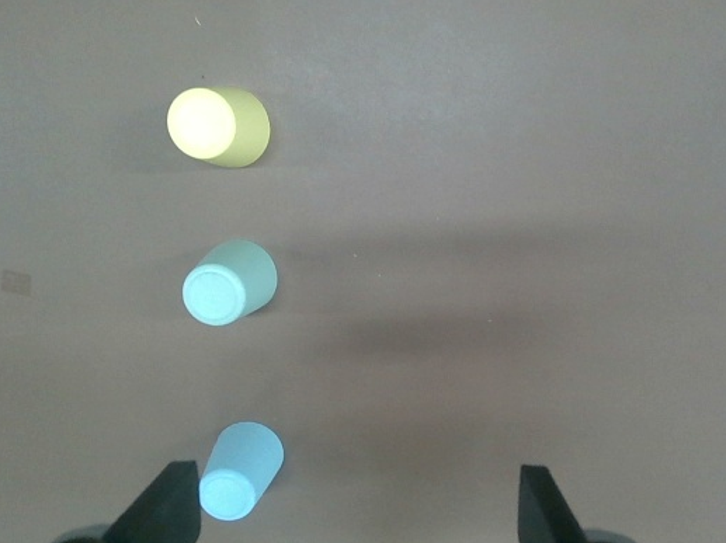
the blue cup at pixel 233,281 along-axis offset from fingertips (inches): 12.4
hand lateral shift for the blue cup at pixel 233,281 (inches; use signs: + is right): -5.2
